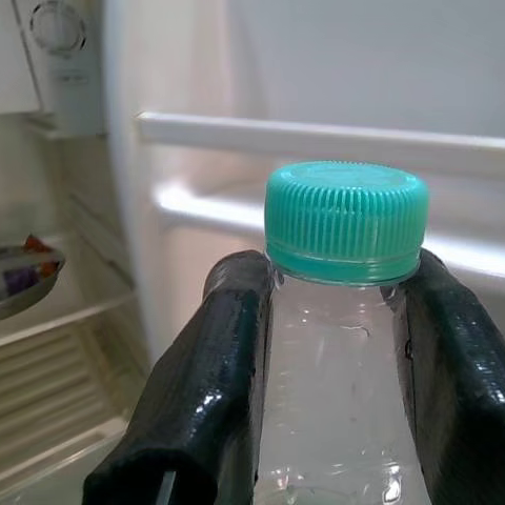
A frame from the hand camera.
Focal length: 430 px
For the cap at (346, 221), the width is three centimetres.
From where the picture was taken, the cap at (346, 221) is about seven centimetres away.
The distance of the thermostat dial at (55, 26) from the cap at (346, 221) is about thirty-eight centimetres.
